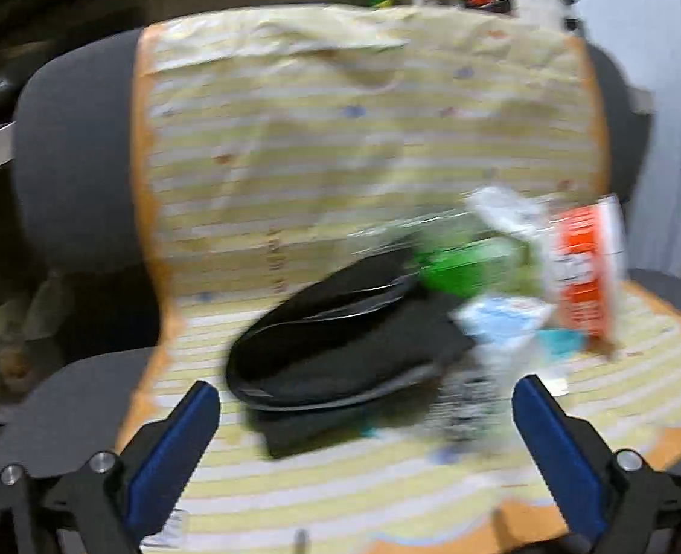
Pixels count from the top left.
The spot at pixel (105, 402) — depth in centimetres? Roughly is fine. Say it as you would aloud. Twenty-seven centimetres.
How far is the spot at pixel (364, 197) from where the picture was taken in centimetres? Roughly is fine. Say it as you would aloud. Thirty-eight centimetres.
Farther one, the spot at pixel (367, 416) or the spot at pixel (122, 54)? The spot at pixel (122, 54).
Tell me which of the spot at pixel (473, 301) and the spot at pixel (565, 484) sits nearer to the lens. The spot at pixel (565, 484).
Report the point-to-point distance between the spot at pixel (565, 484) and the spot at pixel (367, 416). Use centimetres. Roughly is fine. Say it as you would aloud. Nineteen centimetres.
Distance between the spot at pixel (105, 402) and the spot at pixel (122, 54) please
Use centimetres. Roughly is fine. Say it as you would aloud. Thirty-six centimetres.
